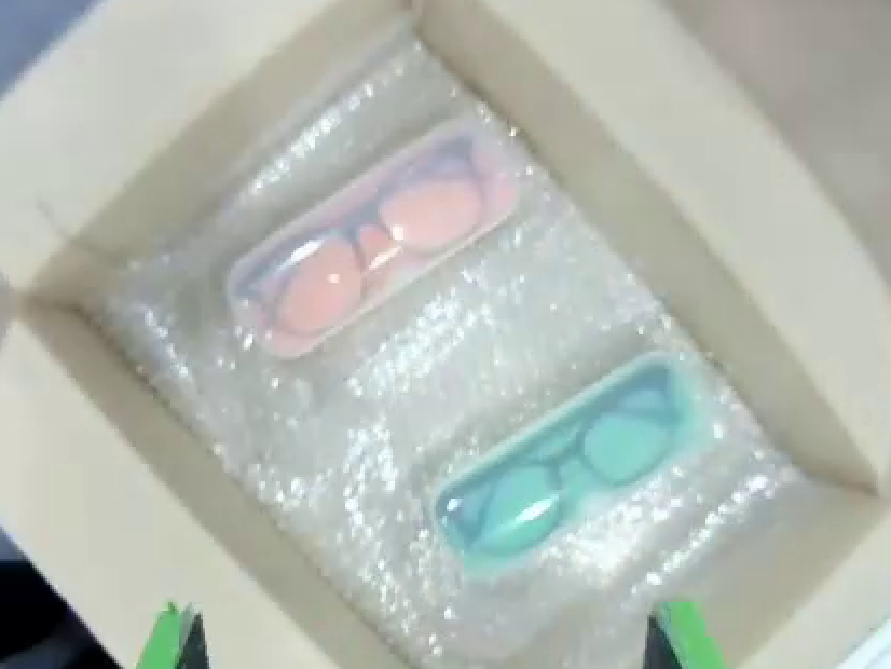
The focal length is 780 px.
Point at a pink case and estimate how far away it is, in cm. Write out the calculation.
Pixel: (445, 188)
Edges: (243, 323), (501, 151)
Size in the image = √((501 − 243)² + (323 − 151)²) = 310 px
Actual size ≈ 17.1 cm
Distance from the camera = focal length × actual size ÷ size in the image = 780 × 17.1 ÷ 310 = 43.0 cm
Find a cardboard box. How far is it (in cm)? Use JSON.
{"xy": [108, 147], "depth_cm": 33.0}
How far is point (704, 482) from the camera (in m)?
0.41
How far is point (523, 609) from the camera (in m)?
0.42
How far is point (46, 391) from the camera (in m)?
0.34
